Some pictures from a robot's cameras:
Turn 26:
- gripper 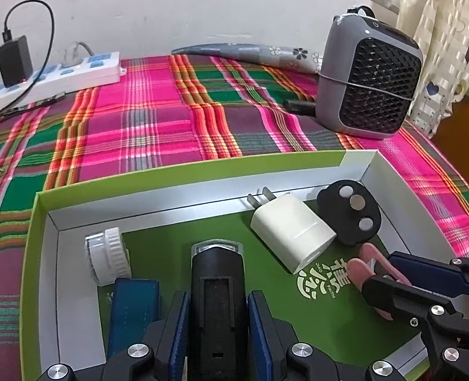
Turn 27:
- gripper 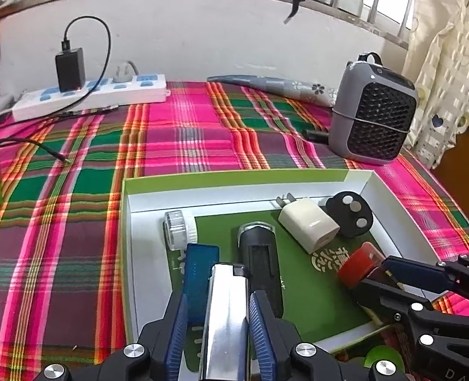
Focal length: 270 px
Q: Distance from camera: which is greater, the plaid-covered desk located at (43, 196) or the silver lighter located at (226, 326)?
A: the plaid-covered desk
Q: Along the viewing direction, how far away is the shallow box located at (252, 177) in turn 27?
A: 0.217 m
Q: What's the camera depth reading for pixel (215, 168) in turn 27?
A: 0.266 m
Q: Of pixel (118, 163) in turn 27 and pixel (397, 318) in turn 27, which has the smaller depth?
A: pixel (397, 318) in turn 27
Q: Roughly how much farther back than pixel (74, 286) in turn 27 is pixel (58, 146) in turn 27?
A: 0.120 m
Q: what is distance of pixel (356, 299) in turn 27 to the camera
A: 0.157 m
